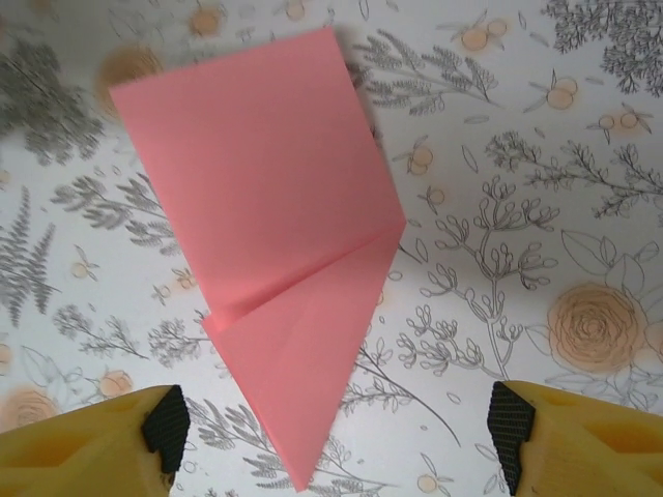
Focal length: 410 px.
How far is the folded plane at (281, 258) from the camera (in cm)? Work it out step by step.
Physical size ≈ 9.8 cm
Edges: (202, 291), (402, 210)
Size in pixels = sqrt((402 - 202)^2 + (291 - 210)^2) = 216 px
Distance = focal length * physical size / size in pixels = 410 * 9.8 / 216 = 18.6 cm
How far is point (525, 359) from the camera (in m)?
0.180
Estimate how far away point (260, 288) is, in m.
0.182
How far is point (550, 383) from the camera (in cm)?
17.8
